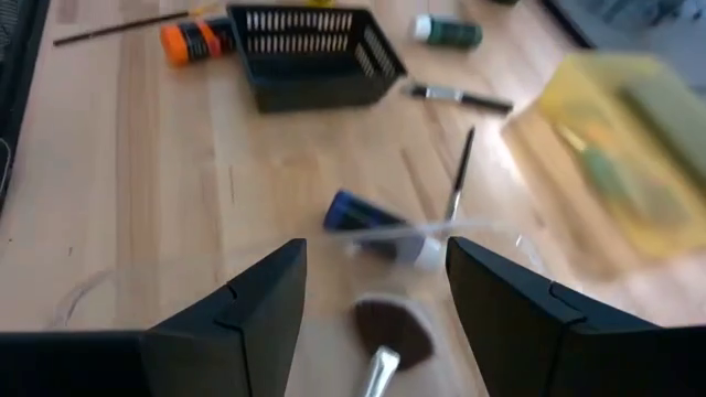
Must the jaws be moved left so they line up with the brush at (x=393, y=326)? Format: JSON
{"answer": false}
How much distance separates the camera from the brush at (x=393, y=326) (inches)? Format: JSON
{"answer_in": 10.0}
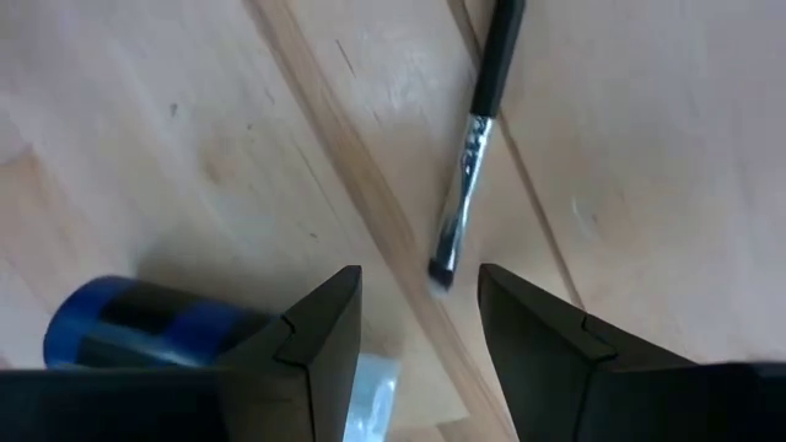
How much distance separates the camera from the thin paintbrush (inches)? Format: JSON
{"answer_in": 4.2}
